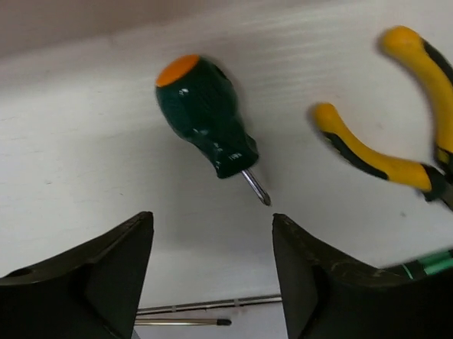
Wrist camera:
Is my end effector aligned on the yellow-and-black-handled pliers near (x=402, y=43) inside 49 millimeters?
No.
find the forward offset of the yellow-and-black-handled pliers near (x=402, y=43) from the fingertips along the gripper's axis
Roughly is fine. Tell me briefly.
Around 51 millimeters forward.
